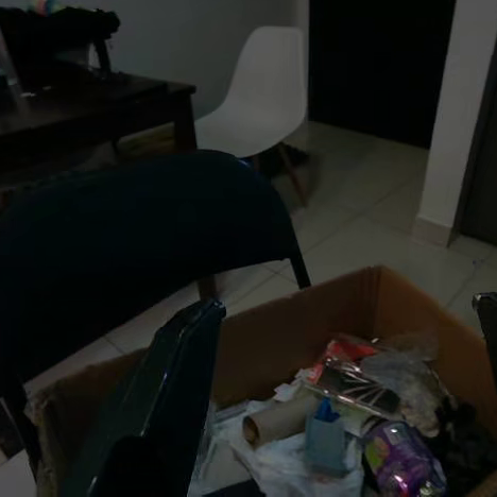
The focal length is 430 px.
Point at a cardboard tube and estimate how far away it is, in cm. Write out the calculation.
Location: (279, 422)
Endpoints: (244, 432), (314, 410)
Size in pixels = sqrt((314 - 244)**2 + (432 - 410)**2) = 73 px
Actual size ~ 8.7 cm
Distance = focal length * actual size / size in pixels = 430 * 8.7 / 73 = 51.2 cm
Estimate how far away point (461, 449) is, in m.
0.485
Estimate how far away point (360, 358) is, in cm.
58.6
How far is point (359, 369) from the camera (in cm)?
52.2
